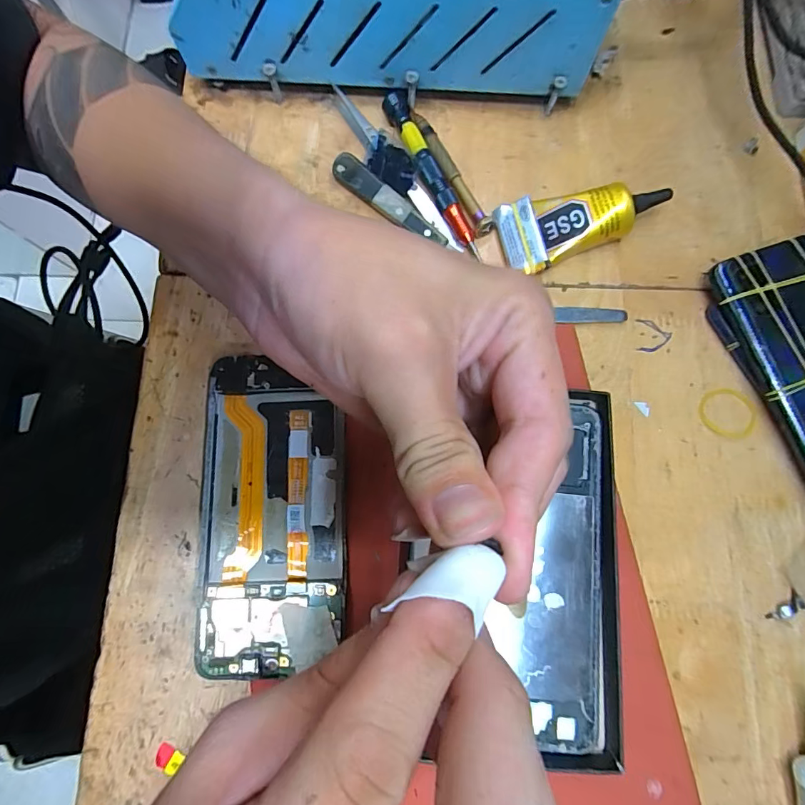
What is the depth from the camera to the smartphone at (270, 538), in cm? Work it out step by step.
Edges: (264, 356), (251, 681)
Real span across the view: about 17.0 cm
Span in the image = sqrt((264 - 251)^2 + (681 - 356)^2) = 325 px
Focal length: about 440 px
Depth = focal length * real span / span in the image = 440 * 17.0 / 325 = 23.0 cm
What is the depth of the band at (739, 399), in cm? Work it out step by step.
Edges: (698, 414), (757, 414)
Real span across the view: about 3.2 cm
Span in the image = 757 - 698 = 59 px
Depth = focal length * real span / span in the image = 440 * 3.2 / 59 = 23.9 cm
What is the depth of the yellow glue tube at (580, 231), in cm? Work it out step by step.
Edges: (500, 248), (671, 189)
Real span across the view: about 10.5 cm
Span in the image = sqrt((671 - 500)^2 + (248 - 189)^2) = 181 px
Depth = focal length * real span / span in the image = 440 * 10.5 / 181 = 25.5 cm
